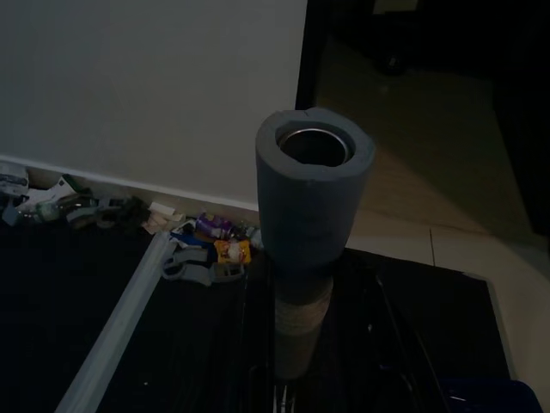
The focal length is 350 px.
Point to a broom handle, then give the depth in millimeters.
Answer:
(312,207), 76 millimeters

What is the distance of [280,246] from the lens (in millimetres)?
90

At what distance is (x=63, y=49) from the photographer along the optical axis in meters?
0.455

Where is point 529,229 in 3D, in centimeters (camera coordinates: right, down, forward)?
(53.9, 5.2, 74.6)

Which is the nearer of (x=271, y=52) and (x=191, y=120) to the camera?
(x=271, y=52)

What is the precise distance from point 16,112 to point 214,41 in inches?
14.79

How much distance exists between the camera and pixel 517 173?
2.756 ft

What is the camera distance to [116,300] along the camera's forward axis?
559 mm

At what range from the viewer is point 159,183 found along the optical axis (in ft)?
2.062

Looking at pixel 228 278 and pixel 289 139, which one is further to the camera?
pixel 228 278

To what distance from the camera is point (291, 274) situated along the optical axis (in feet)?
0.316

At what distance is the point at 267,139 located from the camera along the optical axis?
7.9 cm

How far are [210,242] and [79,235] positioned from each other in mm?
238

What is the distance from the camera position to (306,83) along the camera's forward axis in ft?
1.405

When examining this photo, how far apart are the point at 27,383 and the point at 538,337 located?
0.795m

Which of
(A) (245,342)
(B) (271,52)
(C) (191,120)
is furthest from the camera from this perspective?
(C) (191,120)

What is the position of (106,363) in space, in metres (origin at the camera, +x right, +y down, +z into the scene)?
(-0.246, 0.227, 0.499)

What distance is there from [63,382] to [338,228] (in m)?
0.557
